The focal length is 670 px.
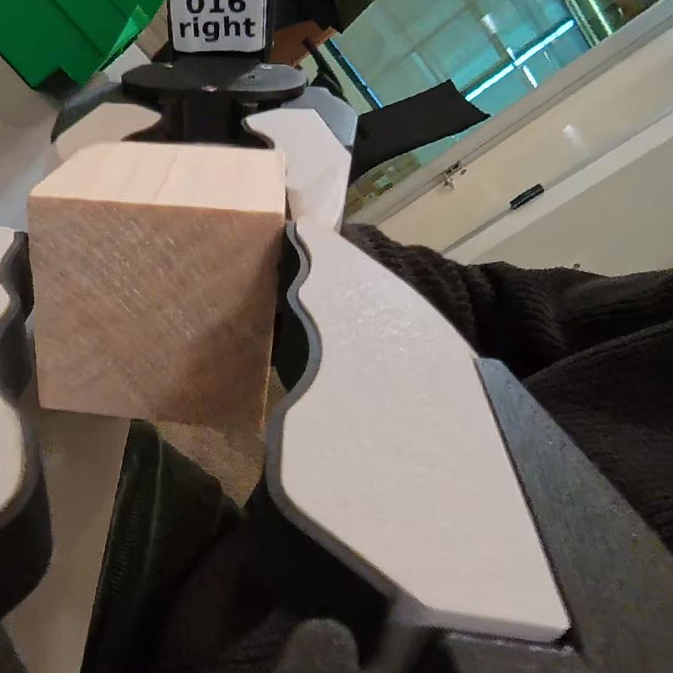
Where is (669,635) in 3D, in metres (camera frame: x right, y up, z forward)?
(0.027, -0.026, 0.072)

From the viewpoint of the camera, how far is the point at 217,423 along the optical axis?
0.145 m

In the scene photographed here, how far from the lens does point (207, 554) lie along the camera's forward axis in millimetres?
372

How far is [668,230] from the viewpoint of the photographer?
10.559 ft

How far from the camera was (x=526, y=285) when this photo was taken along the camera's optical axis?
0.466 m

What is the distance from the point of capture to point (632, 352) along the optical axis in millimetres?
384

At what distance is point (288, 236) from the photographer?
0.121 m

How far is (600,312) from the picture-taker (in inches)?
17.34

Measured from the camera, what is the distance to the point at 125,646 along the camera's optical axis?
305mm

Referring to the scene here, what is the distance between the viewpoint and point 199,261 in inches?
4.94

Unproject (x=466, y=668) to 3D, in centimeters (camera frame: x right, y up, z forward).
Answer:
(0.9, -2.8, 6.5)
